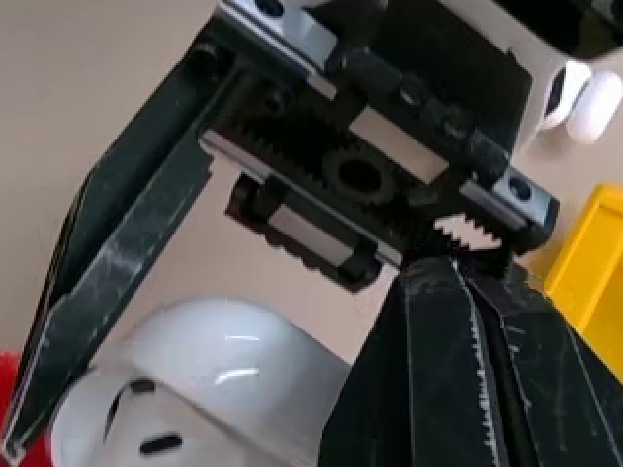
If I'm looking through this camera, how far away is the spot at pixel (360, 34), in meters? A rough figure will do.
0.13 m
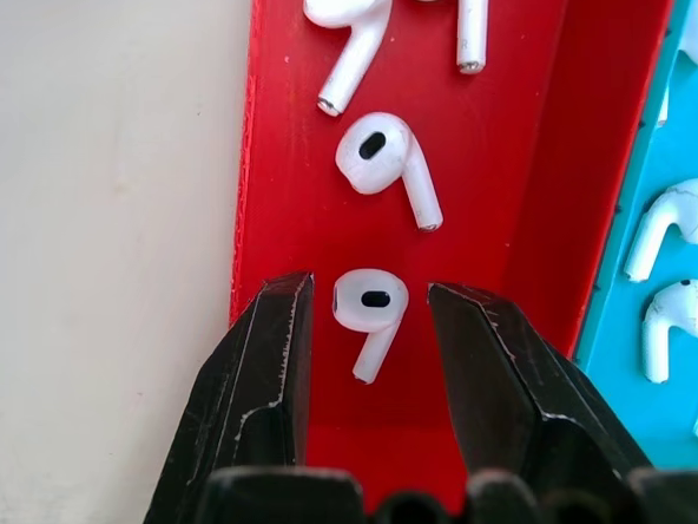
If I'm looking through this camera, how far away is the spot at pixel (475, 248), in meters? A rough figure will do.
0.12 m
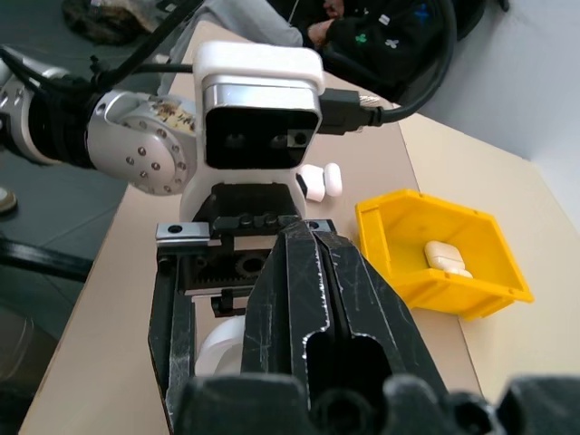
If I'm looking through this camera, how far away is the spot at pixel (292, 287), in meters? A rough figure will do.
0.06 m
